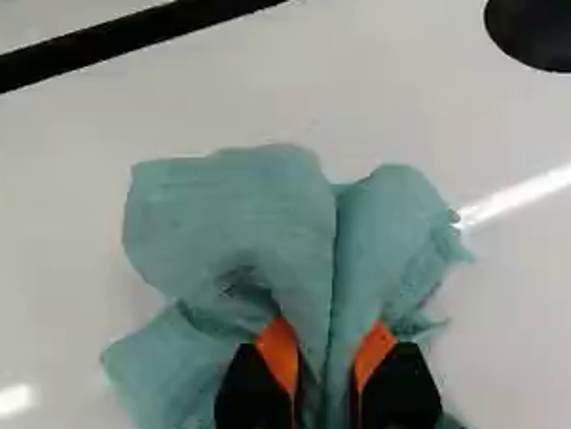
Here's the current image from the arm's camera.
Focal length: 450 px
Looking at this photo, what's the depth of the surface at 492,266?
22 cm.
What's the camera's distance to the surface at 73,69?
33 cm.
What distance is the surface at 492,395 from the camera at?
19 cm.
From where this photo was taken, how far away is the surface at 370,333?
13 cm.
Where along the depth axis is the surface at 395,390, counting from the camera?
12 cm.
